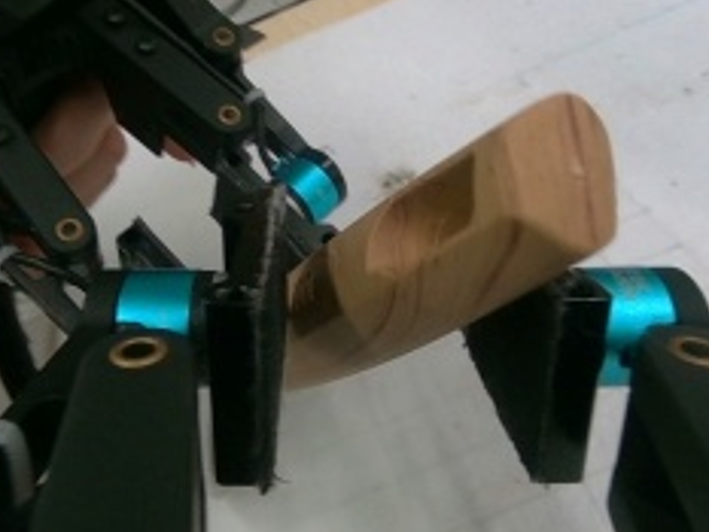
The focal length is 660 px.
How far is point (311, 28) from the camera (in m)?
0.475
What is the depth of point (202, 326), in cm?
8.0
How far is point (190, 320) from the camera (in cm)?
8.0
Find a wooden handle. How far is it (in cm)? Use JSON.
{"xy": [503, 217], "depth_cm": 7.2}
